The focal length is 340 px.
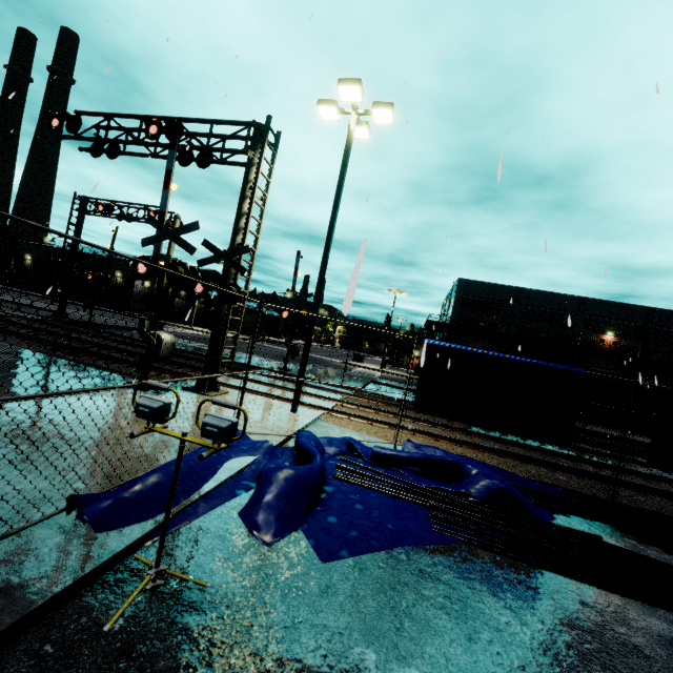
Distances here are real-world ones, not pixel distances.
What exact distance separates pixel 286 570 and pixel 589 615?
3761 millimetres

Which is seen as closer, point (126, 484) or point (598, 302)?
point (126, 484)

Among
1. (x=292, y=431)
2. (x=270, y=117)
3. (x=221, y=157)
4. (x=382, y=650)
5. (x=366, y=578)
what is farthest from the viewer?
(x=221, y=157)

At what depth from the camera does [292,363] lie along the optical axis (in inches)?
1142

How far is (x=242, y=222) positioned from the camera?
10.9 meters

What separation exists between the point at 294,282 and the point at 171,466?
55.7 feet

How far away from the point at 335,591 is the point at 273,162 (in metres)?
11.7

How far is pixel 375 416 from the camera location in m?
12.8

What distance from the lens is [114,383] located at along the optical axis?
10.8 meters

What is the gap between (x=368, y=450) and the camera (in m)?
8.43

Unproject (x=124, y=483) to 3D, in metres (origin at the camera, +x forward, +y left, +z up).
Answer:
(4.62, 2.91, -2.01)

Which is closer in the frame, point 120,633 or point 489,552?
point 120,633

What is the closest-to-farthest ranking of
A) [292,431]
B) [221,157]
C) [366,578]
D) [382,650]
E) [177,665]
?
1. [177,665]
2. [382,650]
3. [366,578]
4. [292,431]
5. [221,157]

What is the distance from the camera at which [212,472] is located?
5.46m

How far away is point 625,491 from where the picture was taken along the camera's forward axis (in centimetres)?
932

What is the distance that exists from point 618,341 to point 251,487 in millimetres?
55226

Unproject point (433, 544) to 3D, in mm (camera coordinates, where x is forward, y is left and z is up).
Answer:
(4910, -1419, -3030)

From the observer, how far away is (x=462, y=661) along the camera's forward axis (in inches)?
123

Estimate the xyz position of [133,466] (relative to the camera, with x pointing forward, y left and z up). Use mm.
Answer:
(5191, 3139, -2004)

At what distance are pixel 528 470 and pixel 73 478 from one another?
10515mm

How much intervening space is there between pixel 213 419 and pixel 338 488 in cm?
371

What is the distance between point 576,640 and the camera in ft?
12.1

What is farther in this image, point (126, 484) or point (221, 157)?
point (221, 157)
